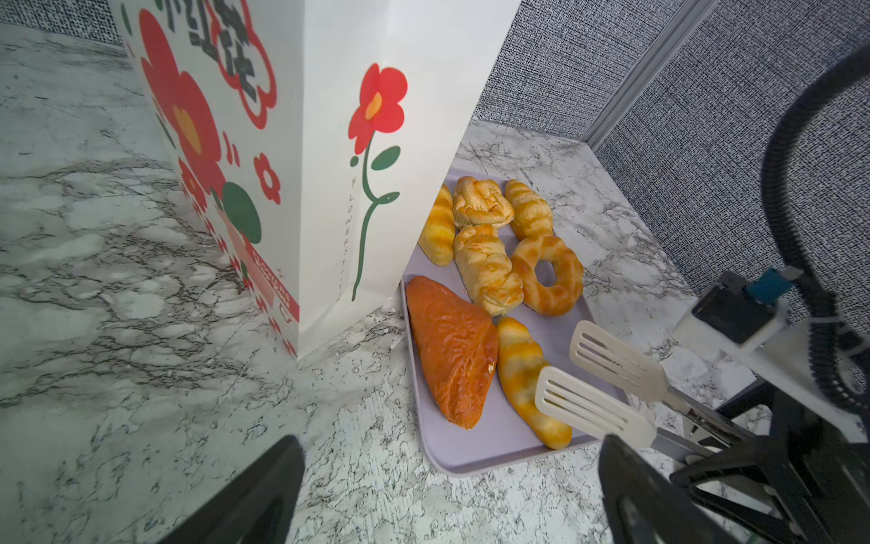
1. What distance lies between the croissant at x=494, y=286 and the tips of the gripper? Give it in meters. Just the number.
0.265
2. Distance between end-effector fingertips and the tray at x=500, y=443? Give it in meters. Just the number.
0.229
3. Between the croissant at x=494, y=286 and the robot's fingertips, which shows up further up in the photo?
the croissant at x=494, y=286
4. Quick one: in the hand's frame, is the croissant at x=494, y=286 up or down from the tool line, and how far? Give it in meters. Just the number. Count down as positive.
0.077
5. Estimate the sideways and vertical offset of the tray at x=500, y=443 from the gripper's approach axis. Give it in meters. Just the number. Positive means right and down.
[0.052, 0.178]
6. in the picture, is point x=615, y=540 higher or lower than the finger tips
lower
